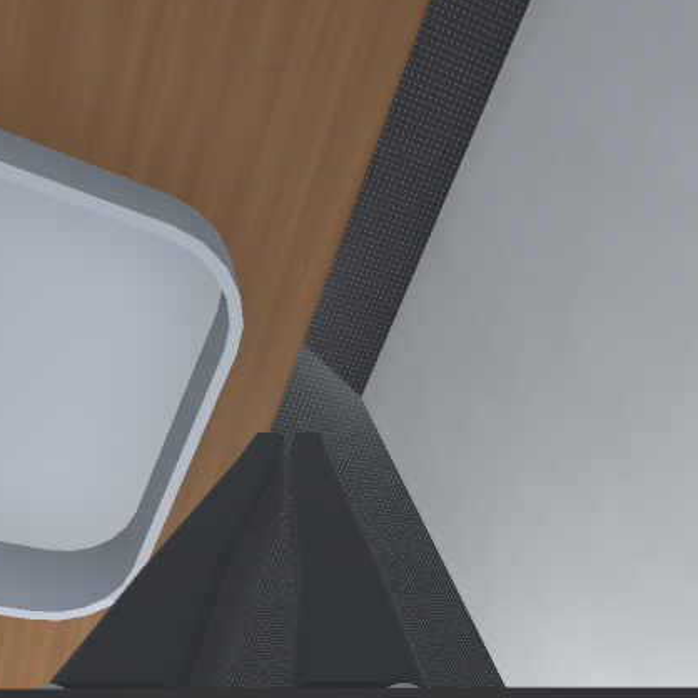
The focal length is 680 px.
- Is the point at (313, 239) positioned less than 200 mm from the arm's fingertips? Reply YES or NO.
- YES
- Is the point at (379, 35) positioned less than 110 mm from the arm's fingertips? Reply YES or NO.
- NO
